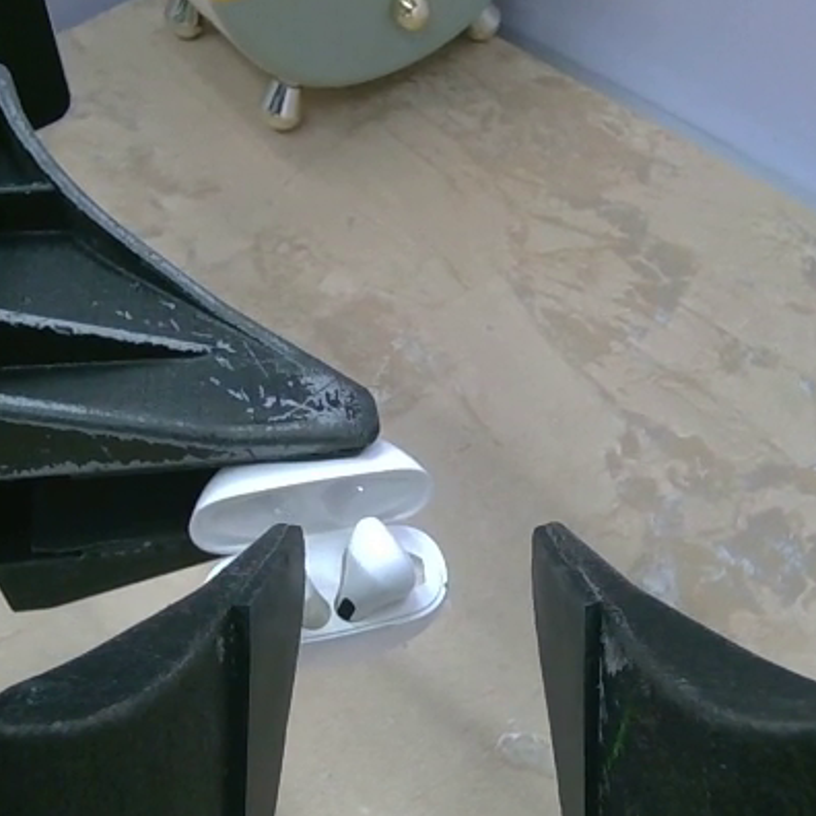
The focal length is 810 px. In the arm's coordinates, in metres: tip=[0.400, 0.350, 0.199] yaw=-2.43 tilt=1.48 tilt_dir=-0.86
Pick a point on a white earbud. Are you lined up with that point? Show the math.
White earbud: at (376, 565)
Where the gripper would land, going straight down: (419, 567)
Gap right in the picture ≈ -0.007 m
Gap up in the picture ≈ -0.004 m
Picture right, in the arm's axes = (cos(yaw), sin(yaw)) = (cos(-2.43), sin(-2.43)) = (-0.757, -0.653)
Picture up, in the arm's axes = (-sin(yaw), cos(yaw)) = (0.653, -0.757)
Move = gap right · picture right + gap up · picture up = -0.007 · (-0.757, -0.653) + (-0.004) · (0.653, -0.757) = (0.003, 0.008) m
Goal = tip + move = (0.400, 0.350) + (0.003, 0.008) = (0.403, 0.358) m
Distance to move = √(0.003² + 0.008²) = 0.009 m
Lined up (within 0.02 m)? 0.009 < 0.02, so yes
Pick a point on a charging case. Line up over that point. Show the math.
Charging case: at (320, 495)
Where the gripper would land, going straight down: (419, 567)
Gap right in the picture ≈ -0.018 m
Gap up in the picture ≈ 0.008 m
Picture right, in the arm's axes = (cos(yaw), sin(yaw)) = (cos(-2.43), sin(-2.43)) = (-0.757, -0.653)
Picture up, in the arm's axes = (-sin(yaw), cos(yaw)) = (0.653, -0.757)
Move = gap right · picture right + gap up · picture up = -0.018 · (-0.757, -0.653) + 0.008 · (0.653, -0.757) = (0.019, 0.006) m
Goal = tip + move = (0.400, 0.350) + (0.019, 0.006) = (0.419, 0.356) m
Distance to move = √(0.019² + 0.006²) = 0.01992 m
Lined up before the move (within 0.02 m)? 0.01992 < 0.02, so yes
